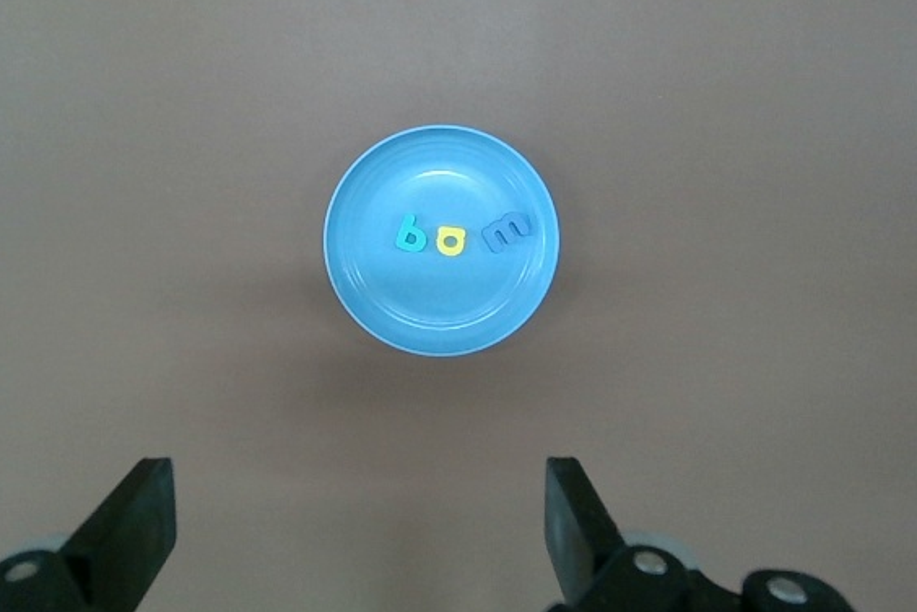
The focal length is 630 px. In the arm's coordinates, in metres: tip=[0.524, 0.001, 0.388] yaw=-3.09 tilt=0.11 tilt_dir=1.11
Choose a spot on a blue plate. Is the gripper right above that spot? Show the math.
Blue plate: pixel (441, 227)
Going straight down, the gripper lands at: (414, 223)
Gap right in the image ≈ 0.023 m
Gap up in the image ≈ -0.003 m
Image right, in the arm's axes = (cos(yaw), sin(yaw)) = (cos(-3.09), sin(-3.09)) = (-0.999, -0.052)
Image up, in the arm's axes = (-sin(yaw), cos(yaw)) = (0.052, -0.999)
Move = gap right × image right + gap up × image up = 0.023 × (-0.999, -0.052) + (-0.003) × (0.052, -0.999) = (-0.023, 0.002) m
Goal = tip + move = (0.524, 0.001) + (-0.023, 0.002) = (0.501, 0.003) m
Length of the move = √((-0.023)² + 0.002²) = 0.023 m
Lined up (within 0.02 m)? 0.023 ≥ 0.02, so no
